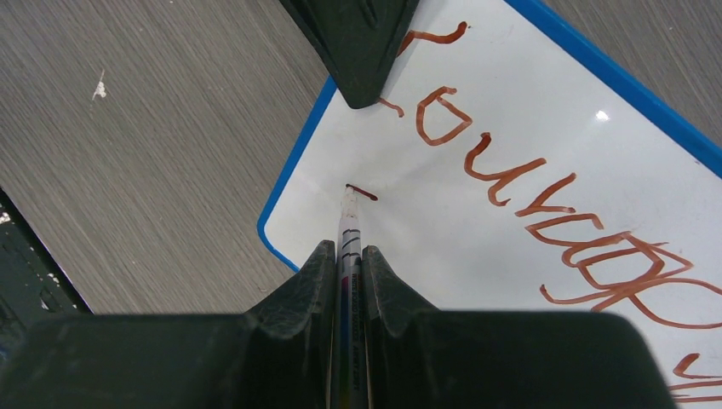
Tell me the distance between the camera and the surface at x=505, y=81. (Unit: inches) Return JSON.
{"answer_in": 5.0}

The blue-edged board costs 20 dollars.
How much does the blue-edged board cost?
20 dollars

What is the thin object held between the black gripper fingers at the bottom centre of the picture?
It is a marker pen.

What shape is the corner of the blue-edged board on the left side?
A rounded corner

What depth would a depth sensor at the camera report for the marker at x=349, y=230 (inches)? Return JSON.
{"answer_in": 6.1}

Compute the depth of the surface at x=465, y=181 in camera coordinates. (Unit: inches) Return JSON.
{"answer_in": 6.2}

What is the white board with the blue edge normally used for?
It is used for writing or drawing things that can be wiped off later.

